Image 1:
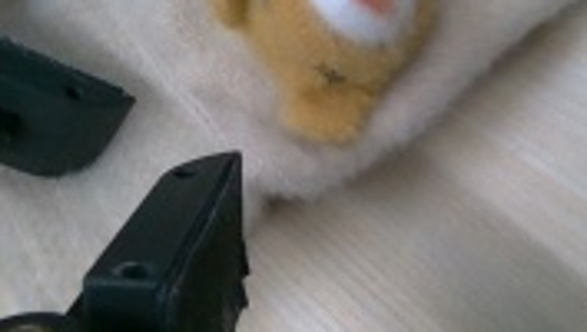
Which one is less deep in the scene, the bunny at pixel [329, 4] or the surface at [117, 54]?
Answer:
The closer one is the bunny at pixel [329, 4].
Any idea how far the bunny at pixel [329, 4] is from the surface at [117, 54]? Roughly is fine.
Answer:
Close to 6 centimetres.
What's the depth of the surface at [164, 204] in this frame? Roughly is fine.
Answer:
Roughly 8 centimetres from the viewpoint.
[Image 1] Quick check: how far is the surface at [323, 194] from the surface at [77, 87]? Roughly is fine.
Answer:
They're about 6 centimetres apart.
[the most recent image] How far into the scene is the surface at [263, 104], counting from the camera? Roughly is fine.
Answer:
Close to 15 centimetres.
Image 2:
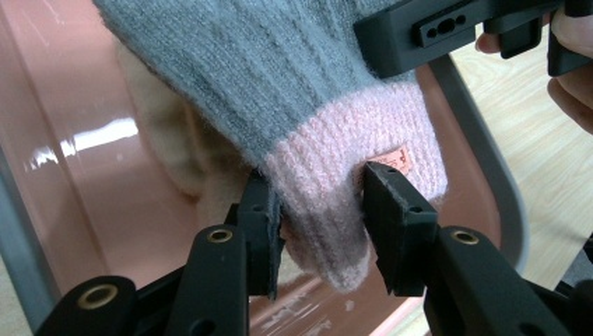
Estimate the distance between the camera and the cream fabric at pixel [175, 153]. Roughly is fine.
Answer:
Roughly 17 centimetres.
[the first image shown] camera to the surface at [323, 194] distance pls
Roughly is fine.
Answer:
Its depth is about 16 centimetres.
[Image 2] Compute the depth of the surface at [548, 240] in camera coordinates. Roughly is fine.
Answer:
33 centimetres.
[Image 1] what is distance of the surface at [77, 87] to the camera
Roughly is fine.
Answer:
Depth: 15 centimetres.
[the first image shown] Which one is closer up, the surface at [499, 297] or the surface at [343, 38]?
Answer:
The surface at [343, 38] is the nearer one.
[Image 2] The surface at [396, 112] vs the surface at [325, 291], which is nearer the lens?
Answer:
The surface at [396, 112] is nearer the lens.
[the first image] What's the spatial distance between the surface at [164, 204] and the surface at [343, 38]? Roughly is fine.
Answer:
Somewhere around 5 centimetres.
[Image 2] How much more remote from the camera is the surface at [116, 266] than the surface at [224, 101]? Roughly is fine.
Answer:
The surface at [116, 266] is farther by 6 centimetres.
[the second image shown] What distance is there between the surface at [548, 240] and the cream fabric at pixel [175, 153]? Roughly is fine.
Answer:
Close to 39 centimetres.
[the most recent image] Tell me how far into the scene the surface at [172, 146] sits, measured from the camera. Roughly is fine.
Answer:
Approximately 17 centimetres.
